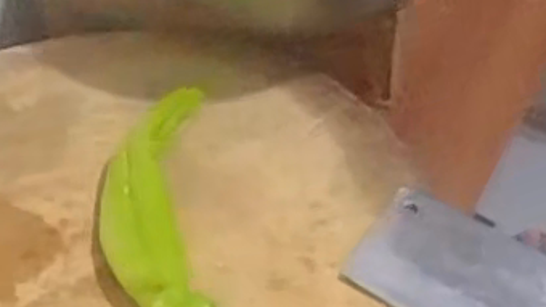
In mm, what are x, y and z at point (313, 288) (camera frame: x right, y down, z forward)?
(26, 86, 574)

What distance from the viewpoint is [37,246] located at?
601 millimetres

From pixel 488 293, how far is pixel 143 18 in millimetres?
346

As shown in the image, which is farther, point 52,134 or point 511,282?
point 52,134

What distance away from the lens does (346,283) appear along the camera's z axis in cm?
56.8

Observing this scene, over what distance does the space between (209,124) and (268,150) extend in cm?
5.2

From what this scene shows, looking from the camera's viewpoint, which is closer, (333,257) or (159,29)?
(333,257)

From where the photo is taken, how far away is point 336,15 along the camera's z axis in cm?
69.2

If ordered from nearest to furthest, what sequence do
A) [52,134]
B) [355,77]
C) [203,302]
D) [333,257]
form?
1. [203,302]
2. [333,257]
3. [52,134]
4. [355,77]

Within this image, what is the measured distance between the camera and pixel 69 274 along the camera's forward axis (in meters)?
0.583

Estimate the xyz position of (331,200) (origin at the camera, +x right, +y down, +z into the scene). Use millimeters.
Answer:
(40, 32, 617)

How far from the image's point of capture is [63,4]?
0.747m

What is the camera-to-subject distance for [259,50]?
2.270 ft

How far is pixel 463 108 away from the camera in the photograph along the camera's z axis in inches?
31.75

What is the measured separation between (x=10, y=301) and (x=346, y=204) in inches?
8.96

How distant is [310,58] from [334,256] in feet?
0.650

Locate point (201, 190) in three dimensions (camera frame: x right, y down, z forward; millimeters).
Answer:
(-49, 25, 616)

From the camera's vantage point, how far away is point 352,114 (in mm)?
664

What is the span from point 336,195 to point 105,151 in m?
0.172

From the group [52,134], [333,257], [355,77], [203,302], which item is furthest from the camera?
[355,77]

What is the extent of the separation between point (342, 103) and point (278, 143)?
0.065 m

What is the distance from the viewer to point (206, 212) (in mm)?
601
